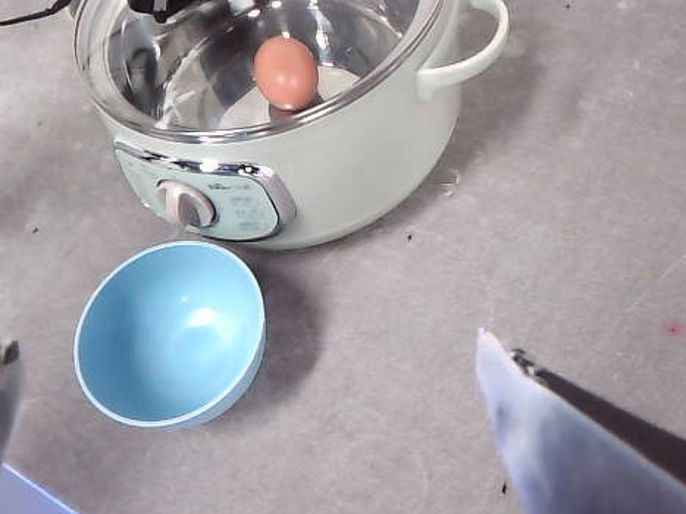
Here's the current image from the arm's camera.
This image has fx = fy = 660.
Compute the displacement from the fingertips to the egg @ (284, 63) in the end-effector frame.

Right by 1.8cm, then up by 1.7cm, then forward by 33.5cm

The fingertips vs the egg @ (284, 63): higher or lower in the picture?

Lower

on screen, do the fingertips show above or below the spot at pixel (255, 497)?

Above

